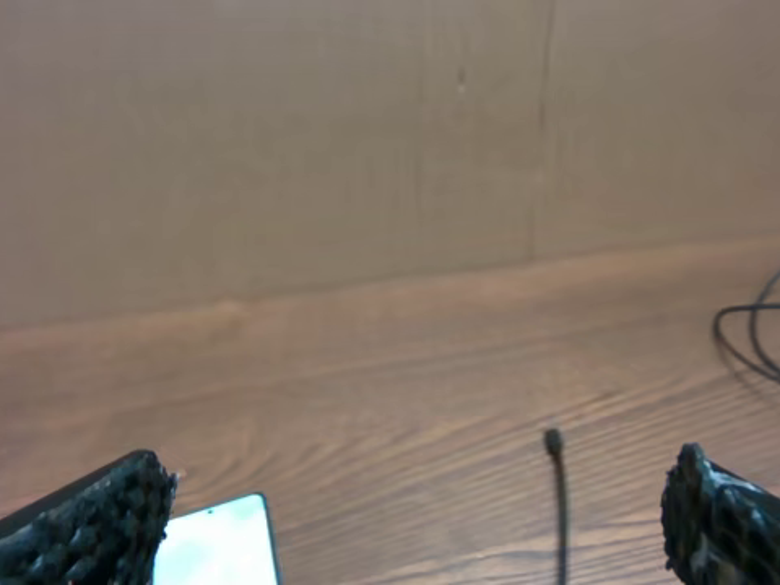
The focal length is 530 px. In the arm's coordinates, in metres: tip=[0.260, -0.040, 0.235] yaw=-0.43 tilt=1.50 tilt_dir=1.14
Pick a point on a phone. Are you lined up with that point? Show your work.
Phone: at (218, 551)
Where the gripper would land if lowered vertically: below the image
Error right in the image: about -0.132 m
Error up in the image: about 0.144 m
Image right, in the arm's axes = (cos(yaw), sin(yaw)) = (cos(-0.43), sin(-0.43)) = (0.909, -0.417)
Image up, in the arm's axes = (-sin(yaw), cos(yaw)) = (0.417, 0.909)
Move = error right * image right + error up * image up = -0.132 * (0.909, -0.417) + 0.144 * (0.417, 0.909) = (-0.060, 0.186) m
Target = tip + move = (0.260, -0.040) + (-0.060, 0.186) = (0.200, 0.146) m
Length of the move = sqrt((-0.060)^2 + 0.186^2) = 0.195 m
Lined up (within 0.02 m)? 0.195 >= 0.02, so no
